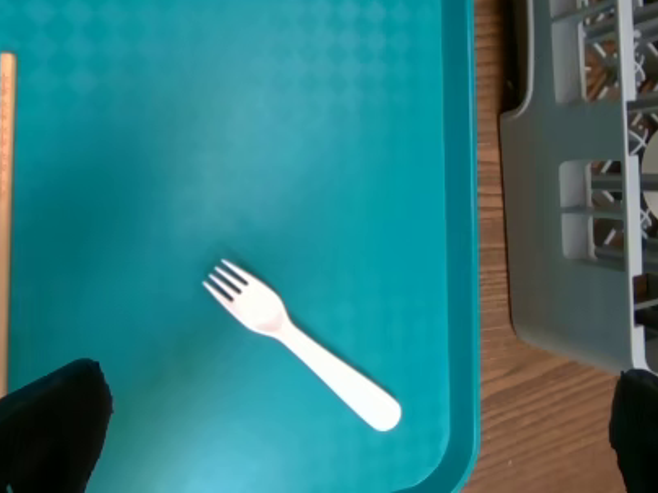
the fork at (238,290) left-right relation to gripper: Left
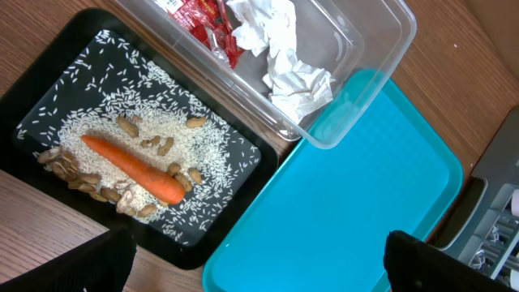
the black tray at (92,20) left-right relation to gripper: Left
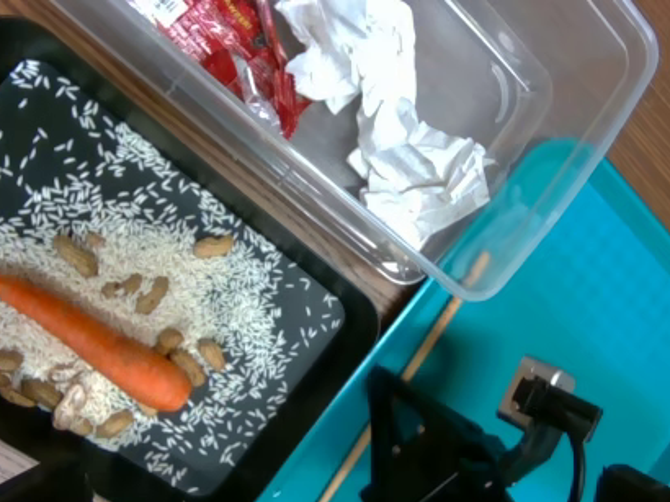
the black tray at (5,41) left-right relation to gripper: Left
